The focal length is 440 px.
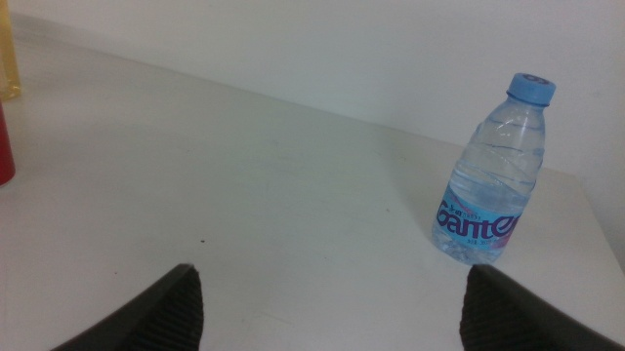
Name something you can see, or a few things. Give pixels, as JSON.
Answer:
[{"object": "water bottle", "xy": [492, 175]}]

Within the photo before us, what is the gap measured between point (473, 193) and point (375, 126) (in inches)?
11.45

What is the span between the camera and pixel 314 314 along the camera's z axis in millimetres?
322

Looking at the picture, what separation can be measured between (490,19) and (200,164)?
1.259 feet

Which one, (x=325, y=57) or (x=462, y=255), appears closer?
(x=462, y=255)

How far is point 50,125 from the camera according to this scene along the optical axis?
0.491m

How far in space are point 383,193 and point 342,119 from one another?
0.191 m

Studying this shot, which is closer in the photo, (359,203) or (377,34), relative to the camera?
(359,203)

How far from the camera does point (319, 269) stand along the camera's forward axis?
36.2cm

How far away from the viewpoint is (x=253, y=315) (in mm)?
313

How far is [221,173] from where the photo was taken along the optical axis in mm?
463

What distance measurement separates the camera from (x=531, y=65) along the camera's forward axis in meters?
0.549

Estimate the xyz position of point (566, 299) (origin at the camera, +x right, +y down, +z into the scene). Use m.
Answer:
(0.218, 0.107, 0.380)

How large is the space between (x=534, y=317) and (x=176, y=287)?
75 mm

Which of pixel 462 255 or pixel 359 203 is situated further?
pixel 359 203

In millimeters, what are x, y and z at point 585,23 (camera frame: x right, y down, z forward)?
(315, -175, 511)

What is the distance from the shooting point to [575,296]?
0.385 meters

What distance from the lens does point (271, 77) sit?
65.9 cm
